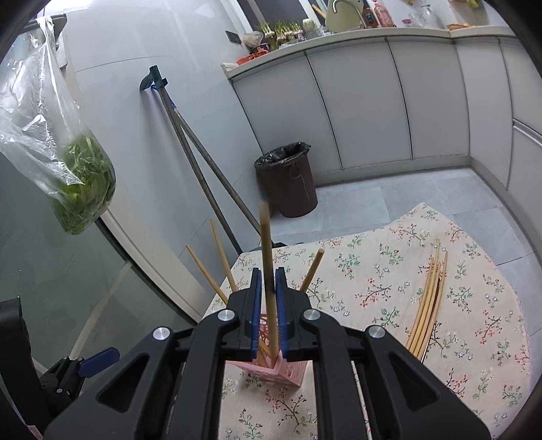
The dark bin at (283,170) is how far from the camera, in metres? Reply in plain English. The distance between the lens and the dark bin at (283,170) is 0.859 metres.
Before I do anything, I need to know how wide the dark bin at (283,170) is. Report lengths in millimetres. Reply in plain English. The estimated width of the dark bin at (283,170) is 232 millimetres.
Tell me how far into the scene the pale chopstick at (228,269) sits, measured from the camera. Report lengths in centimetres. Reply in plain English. From the viewpoint of this photo, the pale chopstick at (228,269) is 24.2 centimetres away.
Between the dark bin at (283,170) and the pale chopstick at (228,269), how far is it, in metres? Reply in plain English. Straight-line distance, the pale chopstick at (228,269) to the dark bin at (283,170): 0.687 metres.
